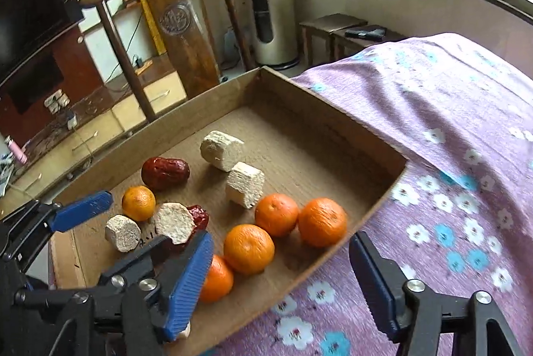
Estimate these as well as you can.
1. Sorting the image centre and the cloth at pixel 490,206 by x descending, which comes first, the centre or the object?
The object.
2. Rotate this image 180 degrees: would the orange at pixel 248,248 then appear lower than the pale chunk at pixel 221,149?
No.
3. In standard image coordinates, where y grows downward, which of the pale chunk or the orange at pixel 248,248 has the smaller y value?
The pale chunk.
